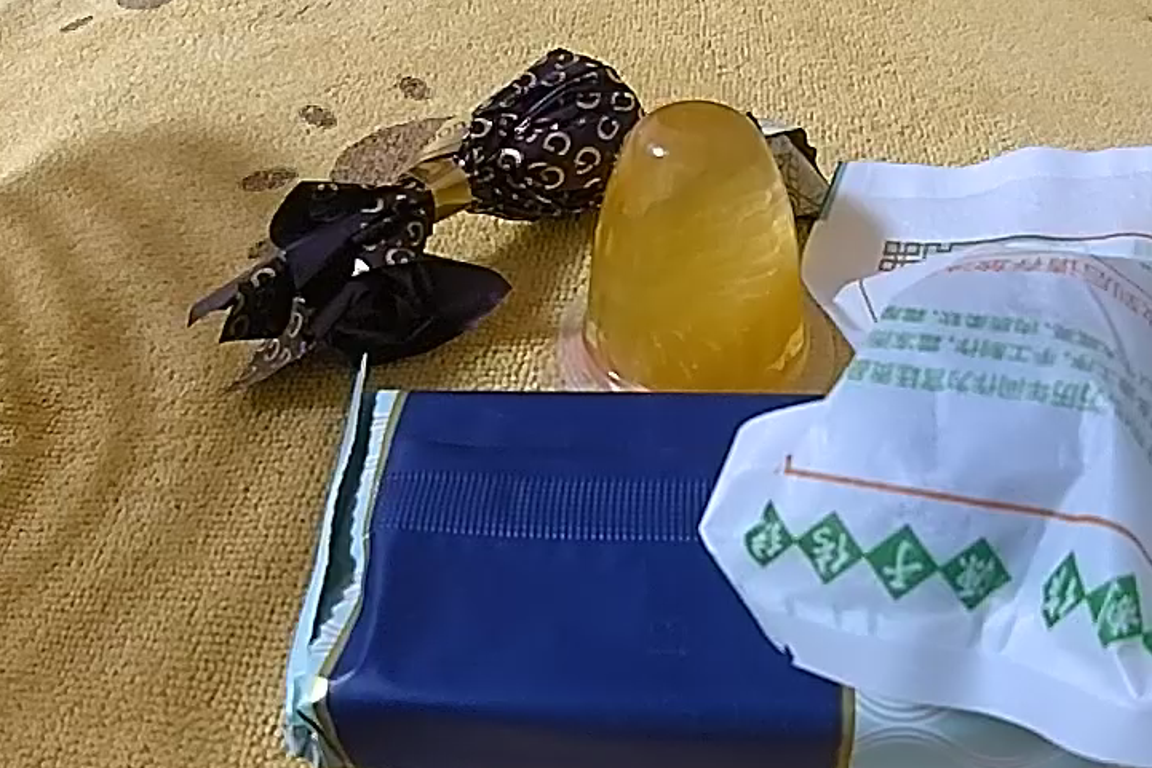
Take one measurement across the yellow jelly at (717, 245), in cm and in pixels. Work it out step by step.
Actual span ≈ 2.9 cm
Opposite edges: (594, 244), (796, 247)
Span in the image = sqrt((796 - 594)^2 + (247 - 244)^2) = 202 px
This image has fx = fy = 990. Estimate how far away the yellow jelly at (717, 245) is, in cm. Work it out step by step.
Depth = focal length * actual span / span in the image = 990 * 2.9 / 202 = 14.2 cm
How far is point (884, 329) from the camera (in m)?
0.093
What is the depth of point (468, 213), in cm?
17.1
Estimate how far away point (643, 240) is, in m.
0.134
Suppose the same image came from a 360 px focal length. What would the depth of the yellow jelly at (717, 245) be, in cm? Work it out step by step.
Depth = focal length * actual span / span in the image = 360 * 2.9 / 202 = 5.2 cm
